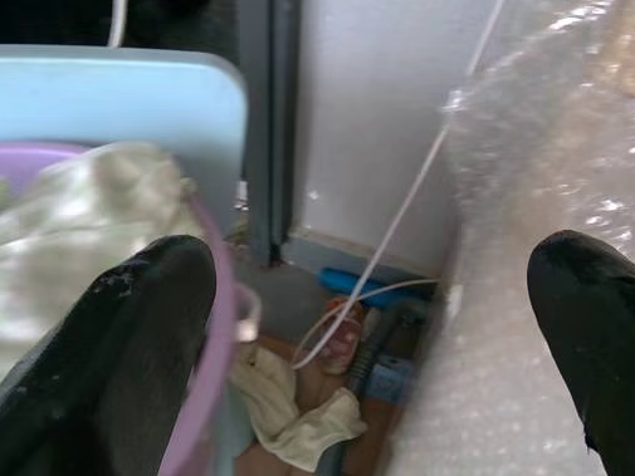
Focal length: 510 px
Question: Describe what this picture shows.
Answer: Two black gripper fingers reach into a cluttered corner with a purple tub holding pale cloth on the left, something wrapped in clear plastic on the right, and a cloth, a white cord, a grey hose and other items on the floor between them.

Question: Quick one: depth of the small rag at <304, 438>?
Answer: ~83.8 centimetres

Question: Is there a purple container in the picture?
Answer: Yes, on the left

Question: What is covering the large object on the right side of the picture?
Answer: Clear bubble wrap

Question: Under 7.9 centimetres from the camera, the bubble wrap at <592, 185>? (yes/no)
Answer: No

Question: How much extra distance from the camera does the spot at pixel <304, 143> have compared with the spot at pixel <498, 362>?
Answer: ~63.1 centimetres

